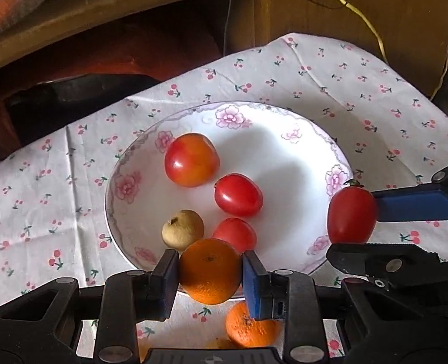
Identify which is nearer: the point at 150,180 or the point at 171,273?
the point at 171,273

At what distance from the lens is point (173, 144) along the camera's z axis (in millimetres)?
245

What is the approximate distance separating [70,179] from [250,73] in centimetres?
22.6

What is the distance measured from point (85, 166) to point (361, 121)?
28.2cm

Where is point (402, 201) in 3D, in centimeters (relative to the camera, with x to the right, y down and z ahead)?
(9.0, 1.0, 14.7)

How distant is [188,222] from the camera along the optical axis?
0.695 ft

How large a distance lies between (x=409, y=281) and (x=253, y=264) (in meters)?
0.06

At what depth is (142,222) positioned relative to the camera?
232 mm

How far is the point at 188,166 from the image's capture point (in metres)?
0.24

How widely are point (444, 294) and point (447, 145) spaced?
26.2 centimetres

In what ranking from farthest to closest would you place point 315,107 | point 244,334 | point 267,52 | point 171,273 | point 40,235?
point 267,52 > point 315,107 > point 40,235 > point 244,334 > point 171,273

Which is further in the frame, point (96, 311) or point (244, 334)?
point (244, 334)

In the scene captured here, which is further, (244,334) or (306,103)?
(306,103)

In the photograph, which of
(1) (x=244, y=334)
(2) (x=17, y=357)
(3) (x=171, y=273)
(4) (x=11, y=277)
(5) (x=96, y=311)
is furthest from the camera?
(4) (x=11, y=277)

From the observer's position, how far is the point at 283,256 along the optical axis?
21.3 centimetres

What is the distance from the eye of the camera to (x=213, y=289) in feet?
0.47

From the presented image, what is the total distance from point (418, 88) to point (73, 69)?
0.59 m

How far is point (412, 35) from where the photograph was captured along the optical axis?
1.475 ft

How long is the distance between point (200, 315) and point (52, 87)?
348 mm

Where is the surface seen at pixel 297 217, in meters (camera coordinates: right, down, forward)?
(0.054, 0.027, 0.237)

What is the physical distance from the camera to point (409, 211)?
0.15 m

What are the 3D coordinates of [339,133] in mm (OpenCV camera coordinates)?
(112, -47, 301)

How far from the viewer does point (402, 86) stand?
0.34m
